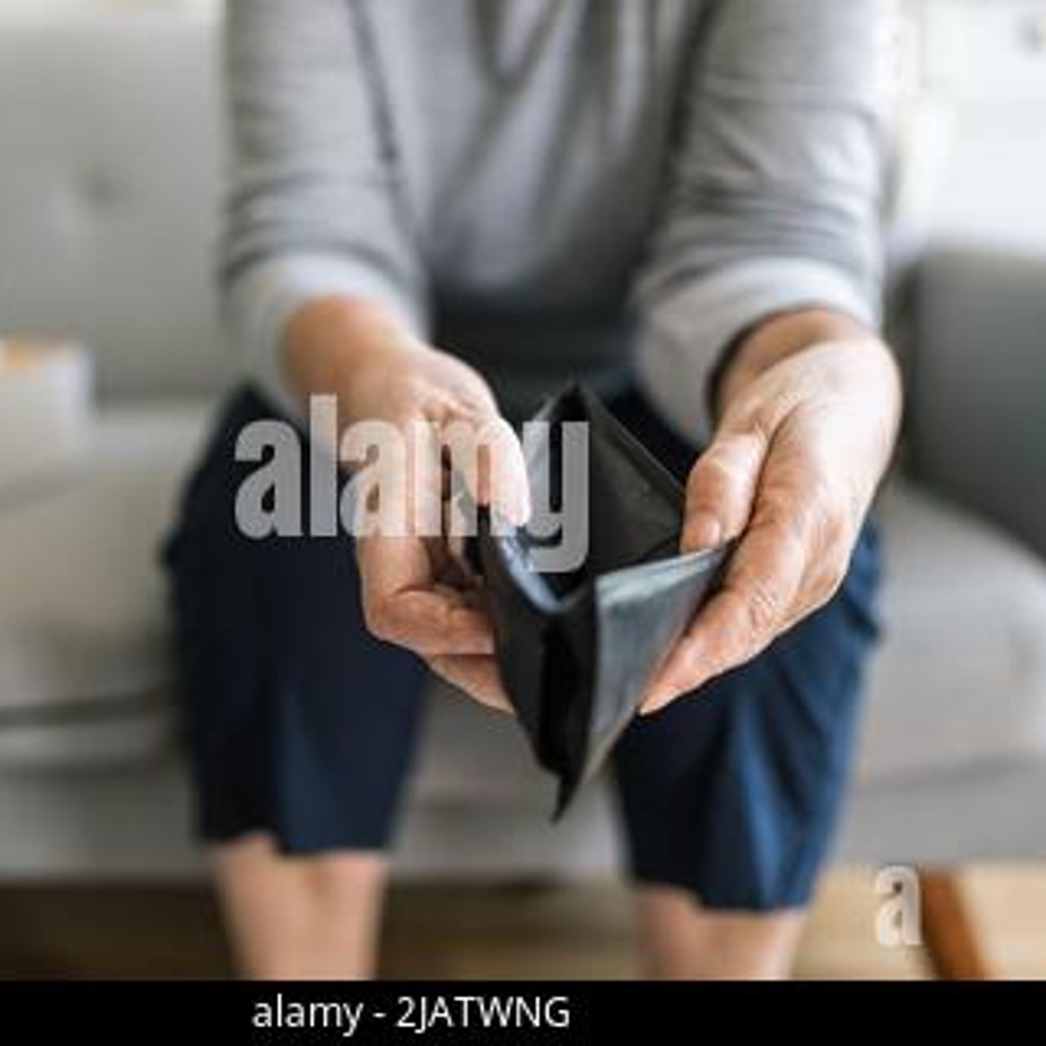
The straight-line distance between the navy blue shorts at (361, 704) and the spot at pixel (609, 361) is 11.1in.
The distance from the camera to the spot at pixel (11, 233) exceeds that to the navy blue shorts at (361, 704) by 20.0in.
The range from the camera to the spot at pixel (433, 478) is 35.9in.
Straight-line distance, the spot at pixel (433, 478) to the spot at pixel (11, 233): 32.9in.
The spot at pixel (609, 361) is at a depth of 51.6in.
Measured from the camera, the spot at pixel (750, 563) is 33.7in away.
